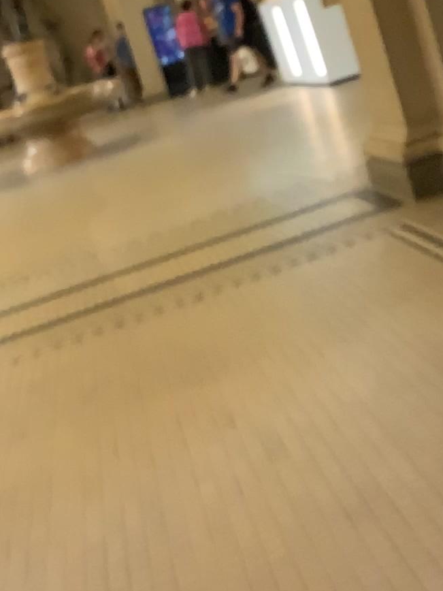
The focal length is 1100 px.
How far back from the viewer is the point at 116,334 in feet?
14.1

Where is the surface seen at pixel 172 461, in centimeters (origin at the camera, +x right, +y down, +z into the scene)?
(-12, 40, 279)

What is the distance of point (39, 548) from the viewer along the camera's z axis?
8.34 feet

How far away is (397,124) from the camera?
487 centimetres

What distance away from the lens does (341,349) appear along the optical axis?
3.19 meters

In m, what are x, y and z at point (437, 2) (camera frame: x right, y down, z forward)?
(0.91, -1.24, 4.52)

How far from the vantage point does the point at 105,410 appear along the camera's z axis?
335cm

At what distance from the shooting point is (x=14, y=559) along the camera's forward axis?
2.53 metres

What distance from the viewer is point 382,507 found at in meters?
2.19

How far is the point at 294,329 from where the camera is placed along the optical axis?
11.6ft

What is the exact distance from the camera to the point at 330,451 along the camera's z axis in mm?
2525
